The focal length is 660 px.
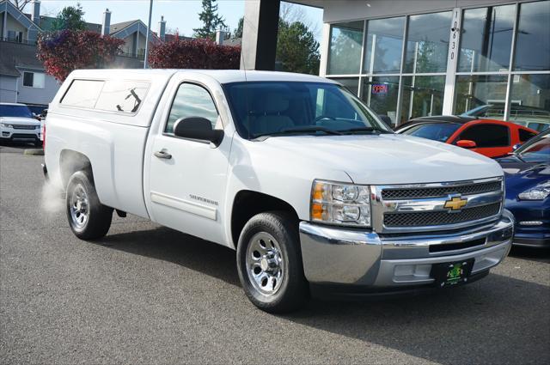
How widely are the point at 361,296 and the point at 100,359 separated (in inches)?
73.5

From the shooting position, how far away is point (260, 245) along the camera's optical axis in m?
5.35

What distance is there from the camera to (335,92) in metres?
6.64

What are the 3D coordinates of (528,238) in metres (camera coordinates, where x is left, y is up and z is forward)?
(-2.81, -0.62, 7.38)

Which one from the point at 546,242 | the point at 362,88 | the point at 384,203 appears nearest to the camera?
the point at 384,203

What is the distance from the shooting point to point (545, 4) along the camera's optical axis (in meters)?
16.1

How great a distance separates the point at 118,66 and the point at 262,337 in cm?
5091

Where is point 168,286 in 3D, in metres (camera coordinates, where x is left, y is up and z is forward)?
(0.96, -0.93, 5.95)

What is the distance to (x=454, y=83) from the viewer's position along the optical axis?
59.7 feet

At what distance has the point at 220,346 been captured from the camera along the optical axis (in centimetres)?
451

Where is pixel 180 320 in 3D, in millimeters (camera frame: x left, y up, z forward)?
(717, -1045, 5016)

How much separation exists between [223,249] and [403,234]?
324 cm

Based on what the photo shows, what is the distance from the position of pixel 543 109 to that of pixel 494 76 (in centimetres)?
179

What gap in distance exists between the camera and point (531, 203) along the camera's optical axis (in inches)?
293

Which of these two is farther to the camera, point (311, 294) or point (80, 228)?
point (80, 228)

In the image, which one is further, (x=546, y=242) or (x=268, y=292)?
(x=546, y=242)

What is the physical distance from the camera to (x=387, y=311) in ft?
17.9

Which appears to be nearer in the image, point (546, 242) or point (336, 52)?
point (546, 242)

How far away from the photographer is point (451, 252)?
489cm

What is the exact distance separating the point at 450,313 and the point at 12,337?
335 cm

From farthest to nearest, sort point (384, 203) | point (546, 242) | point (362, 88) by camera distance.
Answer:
point (362, 88) → point (546, 242) → point (384, 203)

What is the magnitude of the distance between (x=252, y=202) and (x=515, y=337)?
231 cm

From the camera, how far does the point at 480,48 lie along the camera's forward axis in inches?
696
